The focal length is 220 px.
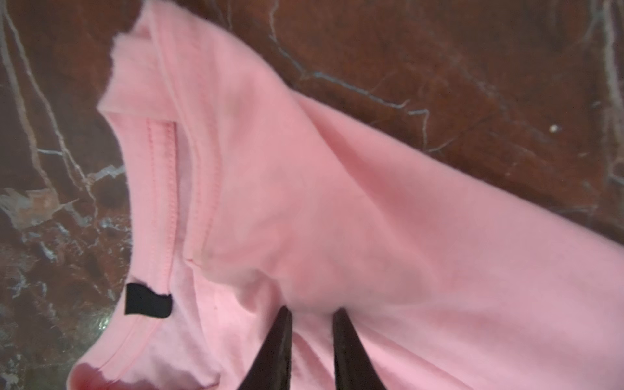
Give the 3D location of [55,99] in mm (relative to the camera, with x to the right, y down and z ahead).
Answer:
(-105, -36, 89)

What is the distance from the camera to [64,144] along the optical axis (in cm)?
9.4

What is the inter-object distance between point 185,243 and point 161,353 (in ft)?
0.225

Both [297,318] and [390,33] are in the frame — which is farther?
[297,318]

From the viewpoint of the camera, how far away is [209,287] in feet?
0.328

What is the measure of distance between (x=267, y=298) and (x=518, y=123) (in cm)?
10.9

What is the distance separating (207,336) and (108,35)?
0.409 ft

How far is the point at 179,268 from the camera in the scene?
10.1cm

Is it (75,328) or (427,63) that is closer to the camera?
(427,63)

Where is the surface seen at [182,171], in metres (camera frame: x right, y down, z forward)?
(-0.052, -0.009, 0.089)

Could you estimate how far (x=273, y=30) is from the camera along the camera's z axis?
0.236ft

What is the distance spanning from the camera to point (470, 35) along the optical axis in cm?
6.5

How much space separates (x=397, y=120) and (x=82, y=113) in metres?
0.124

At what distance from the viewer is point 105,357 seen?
0.393ft

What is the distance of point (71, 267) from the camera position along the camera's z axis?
11.3cm

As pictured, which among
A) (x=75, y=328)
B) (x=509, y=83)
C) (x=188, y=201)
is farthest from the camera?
(x=75, y=328)

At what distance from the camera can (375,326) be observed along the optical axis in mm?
92

